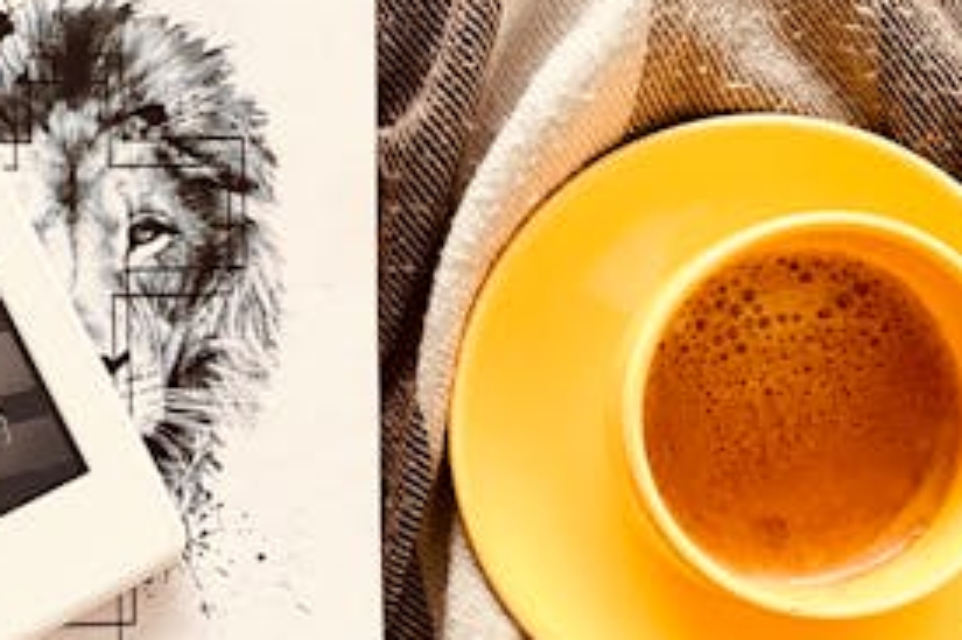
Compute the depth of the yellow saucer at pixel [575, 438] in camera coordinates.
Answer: ~91.8 cm.
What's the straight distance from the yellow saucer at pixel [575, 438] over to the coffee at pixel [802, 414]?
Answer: ~5.1 cm.
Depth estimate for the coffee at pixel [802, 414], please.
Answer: ~91.6 cm.
